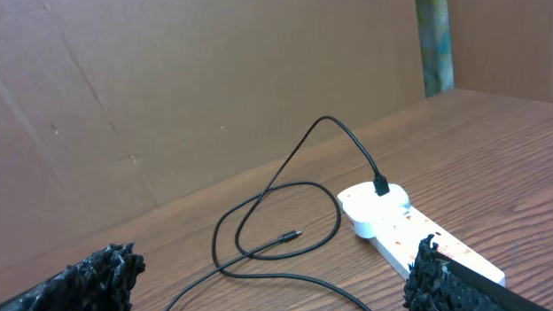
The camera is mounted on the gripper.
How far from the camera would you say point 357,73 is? 631 mm
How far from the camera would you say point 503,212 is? 318 mm
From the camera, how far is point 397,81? 658 mm
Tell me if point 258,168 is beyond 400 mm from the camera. yes
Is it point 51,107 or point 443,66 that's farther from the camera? point 443,66
